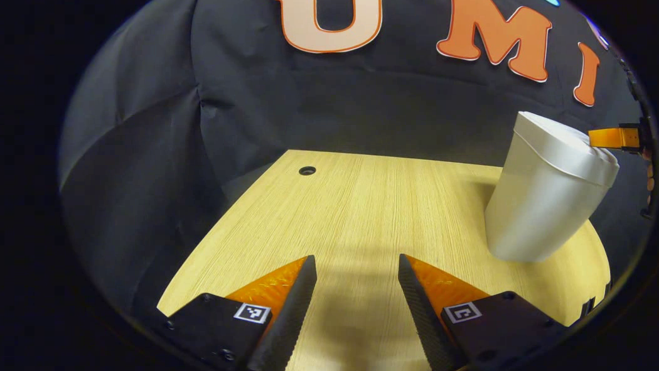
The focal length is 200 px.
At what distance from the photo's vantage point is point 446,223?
16.24 inches

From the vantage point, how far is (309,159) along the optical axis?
0.70 m

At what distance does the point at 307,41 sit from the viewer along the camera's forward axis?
0.39 meters

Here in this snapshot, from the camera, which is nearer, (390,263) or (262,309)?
(262,309)

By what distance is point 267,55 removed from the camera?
1.421 ft

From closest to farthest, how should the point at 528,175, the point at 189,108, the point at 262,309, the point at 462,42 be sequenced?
the point at 262,309
the point at 528,175
the point at 462,42
the point at 189,108

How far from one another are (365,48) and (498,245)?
604 millimetres

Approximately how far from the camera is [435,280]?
10.3cm

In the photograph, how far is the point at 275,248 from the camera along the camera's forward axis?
40.2cm

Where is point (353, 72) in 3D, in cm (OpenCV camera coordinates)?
(5.4, -33.2, 44.2)

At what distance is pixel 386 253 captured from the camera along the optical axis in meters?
0.37

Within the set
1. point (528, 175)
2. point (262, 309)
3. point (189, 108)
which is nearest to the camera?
point (262, 309)

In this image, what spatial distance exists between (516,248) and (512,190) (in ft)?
0.46

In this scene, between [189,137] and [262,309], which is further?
[189,137]

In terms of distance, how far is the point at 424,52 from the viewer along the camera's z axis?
345 millimetres

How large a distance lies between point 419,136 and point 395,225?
323 mm

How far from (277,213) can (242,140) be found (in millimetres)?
309

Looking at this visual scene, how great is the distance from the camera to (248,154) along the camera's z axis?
0.64 metres

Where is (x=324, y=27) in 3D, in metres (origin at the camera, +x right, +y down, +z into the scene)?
(-0.032, -0.440, 0.350)

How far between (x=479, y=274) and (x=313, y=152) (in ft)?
2.20

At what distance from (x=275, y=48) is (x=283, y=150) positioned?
41.0 cm

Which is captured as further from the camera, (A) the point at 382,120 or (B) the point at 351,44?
(A) the point at 382,120

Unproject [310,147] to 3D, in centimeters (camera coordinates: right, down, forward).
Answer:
(-7.0, -15.0, 69.9)
